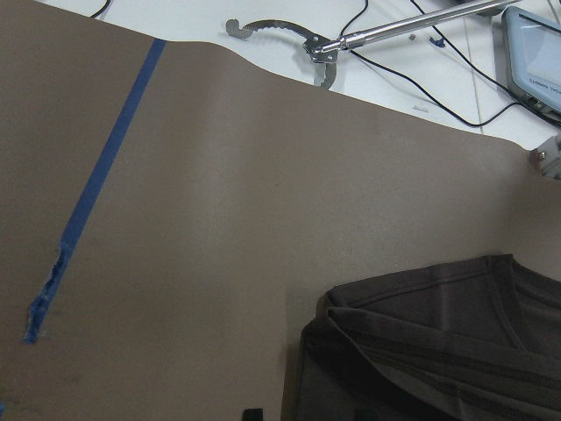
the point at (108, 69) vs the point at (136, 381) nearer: point at (136, 381)
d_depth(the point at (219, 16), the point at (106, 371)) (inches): 12.8
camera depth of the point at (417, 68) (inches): 23.8
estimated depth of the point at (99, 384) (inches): 8.6
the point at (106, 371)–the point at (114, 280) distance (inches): 2.1
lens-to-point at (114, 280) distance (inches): 9.7
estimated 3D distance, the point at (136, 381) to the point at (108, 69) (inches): 9.3
